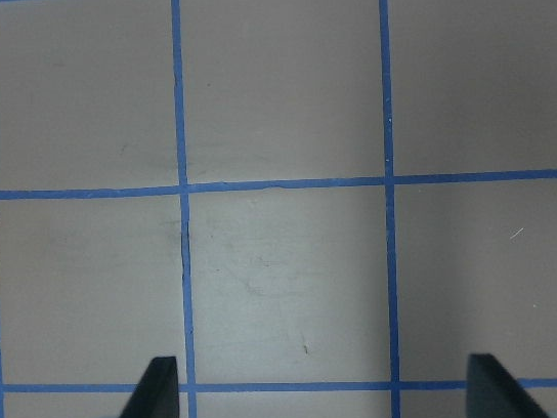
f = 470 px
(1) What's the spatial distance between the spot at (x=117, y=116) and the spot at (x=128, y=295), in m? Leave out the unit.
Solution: 0.216
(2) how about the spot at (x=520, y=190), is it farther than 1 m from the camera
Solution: no
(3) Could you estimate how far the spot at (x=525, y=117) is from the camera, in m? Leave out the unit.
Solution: 0.531
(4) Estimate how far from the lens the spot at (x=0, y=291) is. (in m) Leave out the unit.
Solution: 0.589
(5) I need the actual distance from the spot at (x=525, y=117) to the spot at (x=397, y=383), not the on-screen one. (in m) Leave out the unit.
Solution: 0.341
